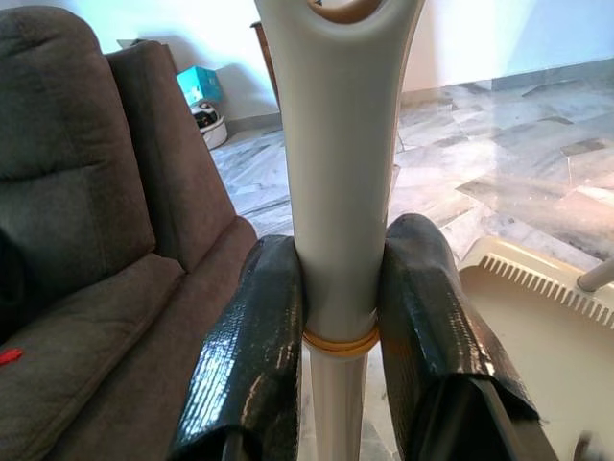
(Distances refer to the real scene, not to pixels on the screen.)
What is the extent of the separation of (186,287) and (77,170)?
0.244m

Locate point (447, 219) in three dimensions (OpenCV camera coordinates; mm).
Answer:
(465, -30, 1315)

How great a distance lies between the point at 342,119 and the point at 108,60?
654 mm

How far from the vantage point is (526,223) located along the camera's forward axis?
119.3 cm

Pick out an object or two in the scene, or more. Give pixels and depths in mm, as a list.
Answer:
- cream broom handle [338,193]: 73 mm

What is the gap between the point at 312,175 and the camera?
2.86 inches

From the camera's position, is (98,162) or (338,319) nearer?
(338,319)

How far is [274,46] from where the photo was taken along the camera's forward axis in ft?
0.207

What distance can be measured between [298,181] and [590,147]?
1731 millimetres

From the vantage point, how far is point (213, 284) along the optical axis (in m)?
0.715

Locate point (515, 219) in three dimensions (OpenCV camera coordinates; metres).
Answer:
(0.648, -0.028, 1.222)

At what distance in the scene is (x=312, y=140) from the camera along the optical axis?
6.9 cm

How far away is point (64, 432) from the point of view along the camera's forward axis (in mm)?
464

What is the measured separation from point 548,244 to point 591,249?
99 millimetres

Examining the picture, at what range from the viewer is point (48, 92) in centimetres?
49.9

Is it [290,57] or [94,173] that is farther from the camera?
[94,173]

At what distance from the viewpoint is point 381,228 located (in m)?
0.083

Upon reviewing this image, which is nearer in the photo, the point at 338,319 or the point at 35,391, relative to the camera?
the point at 338,319
